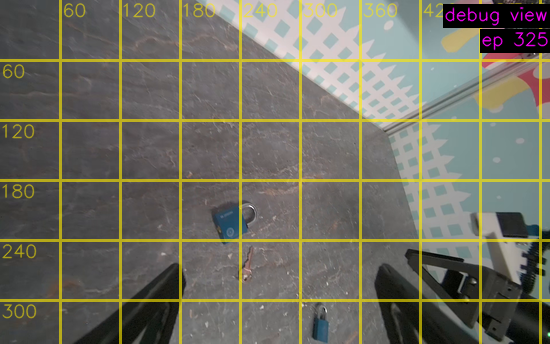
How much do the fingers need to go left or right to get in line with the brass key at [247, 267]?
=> About 3.9cm to the left.
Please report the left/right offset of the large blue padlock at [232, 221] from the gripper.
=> Roughly 5.8cm to the left for the large blue padlock at [232, 221].
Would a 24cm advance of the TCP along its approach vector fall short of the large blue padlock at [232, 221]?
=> No.
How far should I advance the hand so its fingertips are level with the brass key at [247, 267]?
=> 11.2cm ahead.
